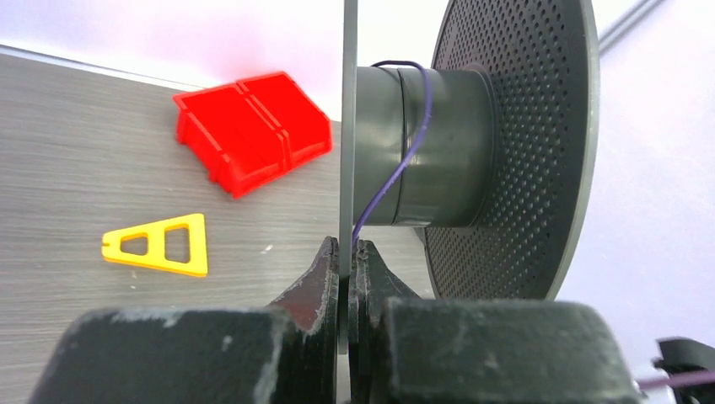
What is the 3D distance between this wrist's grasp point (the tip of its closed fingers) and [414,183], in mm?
39

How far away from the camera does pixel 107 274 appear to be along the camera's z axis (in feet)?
1.519

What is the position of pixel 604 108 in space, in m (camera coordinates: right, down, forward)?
(0.565, -0.216, 0.823)

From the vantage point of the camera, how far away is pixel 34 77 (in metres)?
0.559

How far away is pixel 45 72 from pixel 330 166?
0.491 m

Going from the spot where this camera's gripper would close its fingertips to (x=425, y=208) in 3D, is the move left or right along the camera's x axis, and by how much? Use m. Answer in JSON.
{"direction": "right", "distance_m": 0.034}

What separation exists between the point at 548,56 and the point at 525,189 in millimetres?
43

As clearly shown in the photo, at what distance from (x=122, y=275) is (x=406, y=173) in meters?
0.467

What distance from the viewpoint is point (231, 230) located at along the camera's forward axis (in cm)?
57.4

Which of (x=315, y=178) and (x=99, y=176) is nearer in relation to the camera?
(x=99, y=176)

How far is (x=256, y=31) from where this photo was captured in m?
0.651

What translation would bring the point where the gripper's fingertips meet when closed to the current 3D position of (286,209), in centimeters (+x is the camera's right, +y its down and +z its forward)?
(-12.3, -0.5, 49.4)

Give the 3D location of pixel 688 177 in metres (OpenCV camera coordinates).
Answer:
(0.631, -0.049, 0.687)

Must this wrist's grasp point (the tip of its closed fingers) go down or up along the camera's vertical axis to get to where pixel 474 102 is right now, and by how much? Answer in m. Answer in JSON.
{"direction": "up", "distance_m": 0.062}

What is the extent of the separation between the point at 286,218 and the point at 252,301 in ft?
0.521

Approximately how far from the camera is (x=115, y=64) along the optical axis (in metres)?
0.636

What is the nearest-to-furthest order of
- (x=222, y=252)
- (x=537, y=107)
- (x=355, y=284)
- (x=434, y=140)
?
(x=355, y=284) → (x=537, y=107) → (x=434, y=140) → (x=222, y=252)

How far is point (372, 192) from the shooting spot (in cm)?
15.6

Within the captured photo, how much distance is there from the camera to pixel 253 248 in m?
0.576

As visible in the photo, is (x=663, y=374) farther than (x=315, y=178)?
No

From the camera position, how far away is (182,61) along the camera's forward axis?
66.5cm

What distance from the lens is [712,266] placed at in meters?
0.648

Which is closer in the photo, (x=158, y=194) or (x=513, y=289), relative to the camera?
(x=513, y=289)

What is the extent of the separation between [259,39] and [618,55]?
0.779 m

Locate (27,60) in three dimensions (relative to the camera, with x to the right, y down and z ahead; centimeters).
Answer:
(-52.0, -22.5, 56.9)

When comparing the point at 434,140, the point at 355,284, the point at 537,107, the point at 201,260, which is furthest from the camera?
the point at 201,260

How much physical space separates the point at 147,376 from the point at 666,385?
433 millimetres
